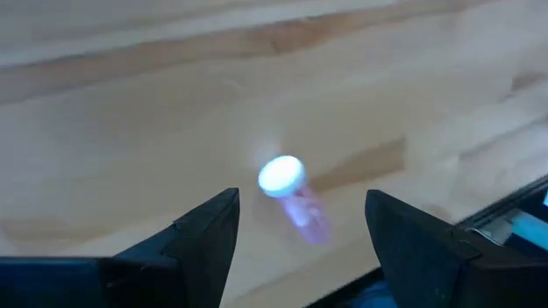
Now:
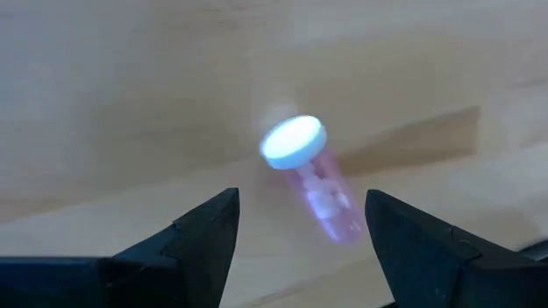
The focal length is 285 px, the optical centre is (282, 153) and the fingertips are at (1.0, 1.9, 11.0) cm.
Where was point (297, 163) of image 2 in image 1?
[288, 192]
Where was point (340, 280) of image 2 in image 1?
[312, 270]
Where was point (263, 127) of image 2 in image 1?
[257, 165]
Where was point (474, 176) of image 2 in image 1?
[404, 185]
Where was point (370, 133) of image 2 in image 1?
[332, 161]
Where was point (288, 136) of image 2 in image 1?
[277, 171]
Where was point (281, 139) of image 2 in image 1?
[271, 173]
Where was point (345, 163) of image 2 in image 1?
[315, 183]
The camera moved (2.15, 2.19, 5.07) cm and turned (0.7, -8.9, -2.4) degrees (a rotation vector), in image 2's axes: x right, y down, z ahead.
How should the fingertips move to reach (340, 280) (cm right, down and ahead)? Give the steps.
Same point in image 1: (312, 270)
Lens distortion: small
With the camera's turn undone = (312, 270) rotated by (-0.7, 8.9, 2.4) degrees = (353, 280)
Disparity in x = 353 - 340 = 13 px
Pixels from centre = 353 - 282 = 71 px
Depth = (focal length · move right - pixels from centre · move ahead) / disparity = (285 · 2.15 - 71 · 5.07) / 13 = (612.75 - 359.97) / 13 = 252.78 / 13 = 19.4 cm
Right of the camera = (x - centre x) · depth / focal length = (340 - 282) · 19.4 / 285 = 3.9 cm
Down from the camera = (y - centre y) · depth / focal length = (280 - 153) · 19.4 / 285 = 8.6 cm
From the fingertips = (right, down, depth) - fingertips = (3.9, 8.6, 19.4) - (1.0, 1.9, 11.0) = (2.9, 6.7, 8.4) cm
Would the fingertips close on that exact spot? no
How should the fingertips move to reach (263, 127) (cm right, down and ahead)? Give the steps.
Same point in image 1: (257, 165)
Lens distortion: small
With the camera's turn undone = (257, 165) rotated by (-0.7, 8.9, 2.4) degrees = (301, 168)
Disparity in y = 168 - 127 = 41 px
Pixels from centre = 168 - 153 = 15 px
Depth = (focal length · move down - pixels from centre · move ahead) / disparity = (285 · 2.19 - 15 · 5.07) / 41 = (624.15 - 76.05) / 41 = 548.1 / 41 = 13.4 cm
Right of the camera = (x - centre x) · depth / focal length = (263 - 282) · 13.4 / 285 = -0.9 cm
Down from the camera = (y - centre y) · depth / focal length = (127 - 153) · 13.4 / 285 = -1.2 cm
From the fingertips = (right, down, depth) - fingertips = (-0.9, -1.2, 13.4) - (1.0, 1.9, 11.0) = (-1.9, -3.1, 2.4) cm
Would the fingertips close on that exact spot? no
